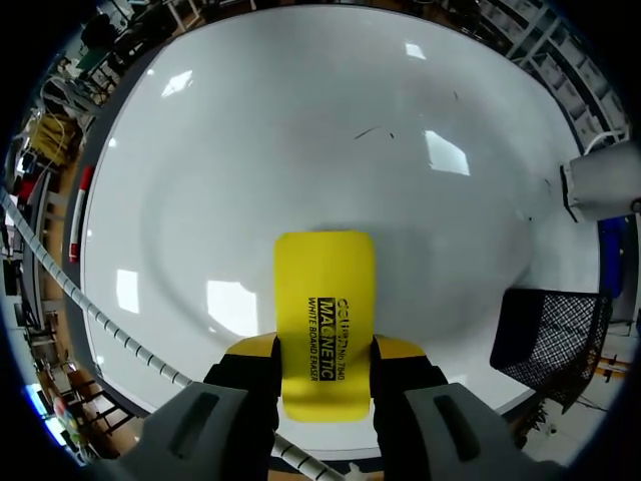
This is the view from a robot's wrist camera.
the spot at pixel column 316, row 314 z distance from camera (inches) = 3.6
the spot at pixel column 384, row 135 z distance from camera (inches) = 5.5
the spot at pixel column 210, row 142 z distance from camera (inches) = 5.5
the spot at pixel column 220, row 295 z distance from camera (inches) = 5.0
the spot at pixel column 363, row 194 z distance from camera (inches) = 5.3
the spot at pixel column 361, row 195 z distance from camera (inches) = 5.3
